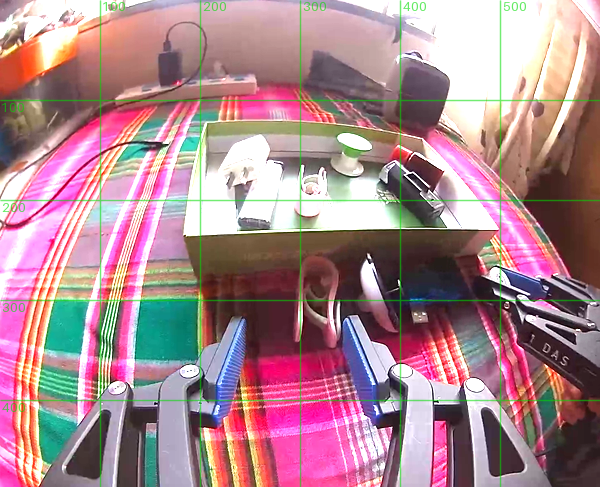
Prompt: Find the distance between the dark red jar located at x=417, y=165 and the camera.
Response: 230 mm

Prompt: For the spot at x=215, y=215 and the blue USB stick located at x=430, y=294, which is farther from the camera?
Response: the spot at x=215, y=215

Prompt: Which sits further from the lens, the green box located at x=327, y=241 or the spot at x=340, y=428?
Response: the green box located at x=327, y=241

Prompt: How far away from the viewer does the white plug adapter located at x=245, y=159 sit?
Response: 180 mm

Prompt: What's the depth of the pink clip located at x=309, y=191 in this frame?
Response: 193 mm

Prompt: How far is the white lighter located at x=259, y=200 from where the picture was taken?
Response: 177 mm

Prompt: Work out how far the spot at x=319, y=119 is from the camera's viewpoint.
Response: 328 mm

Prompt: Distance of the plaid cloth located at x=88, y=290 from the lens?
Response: 121 mm

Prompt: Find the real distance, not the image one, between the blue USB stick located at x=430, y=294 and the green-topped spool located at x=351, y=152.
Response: 144 mm

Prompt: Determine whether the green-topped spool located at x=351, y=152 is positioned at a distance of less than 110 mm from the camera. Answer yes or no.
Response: no

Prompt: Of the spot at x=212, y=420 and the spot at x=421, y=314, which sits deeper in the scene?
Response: the spot at x=421, y=314

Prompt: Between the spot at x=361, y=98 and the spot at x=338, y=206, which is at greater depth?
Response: the spot at x=361, y=98

